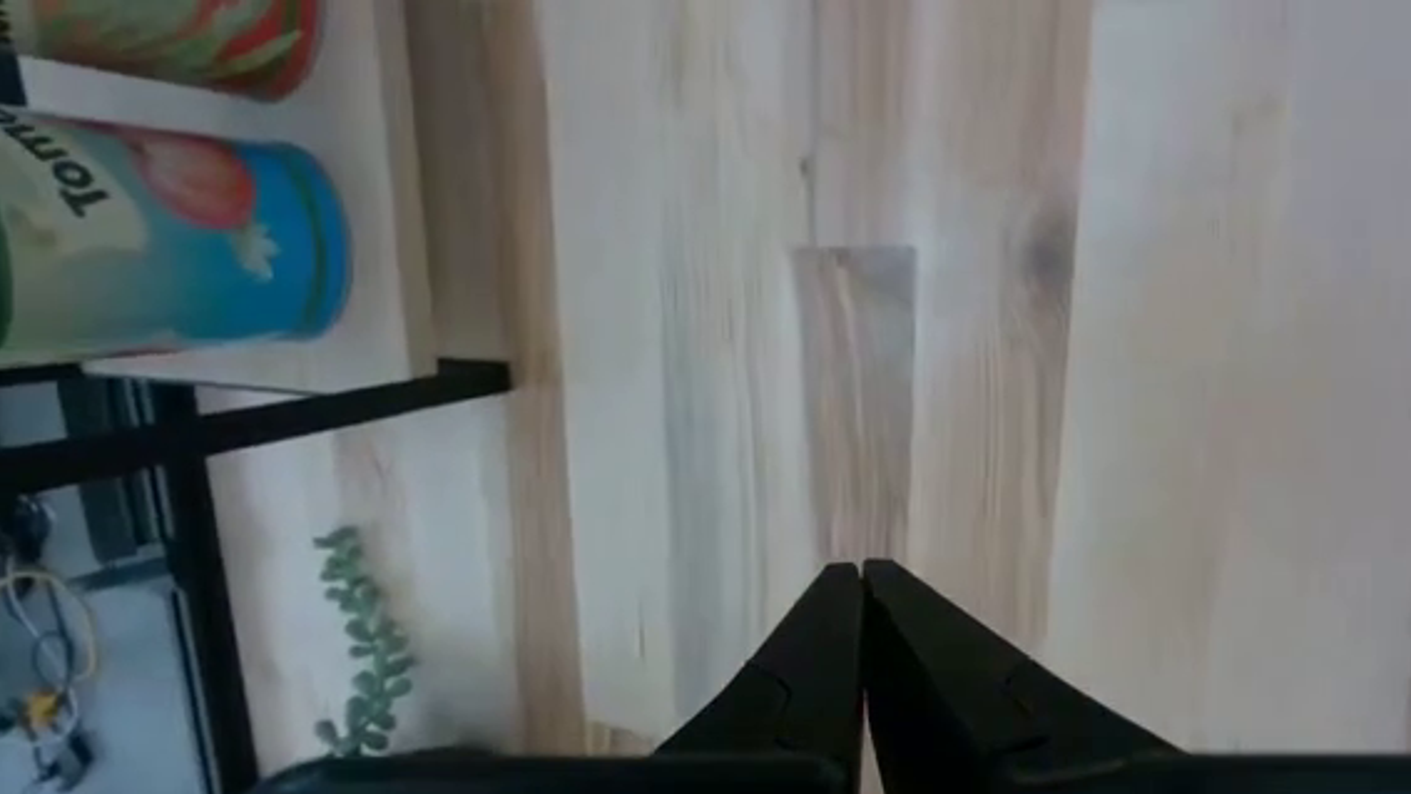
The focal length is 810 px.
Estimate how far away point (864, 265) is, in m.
0.241
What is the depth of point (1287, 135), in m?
0.192
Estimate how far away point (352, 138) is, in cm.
25.3
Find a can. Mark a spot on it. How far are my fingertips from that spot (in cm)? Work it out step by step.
Where the fingertips would meet: pixel (856, 597), depth ≈ 11.0 cm
Can: pixel (162, 237), depth ≈ 21.2 cm
Ahead = object depth − fingertip depth = 21.2 − 11.0 = 10.2 cm
Right of the fingertips ≈ -17.5 cm
Down from the fingertips ≈ -7.7 cm
Straight-line distance = √(ahead² + right² + down²) = √(10.2² + (-17.5)² + (-7.7)²) = 21.7 cm
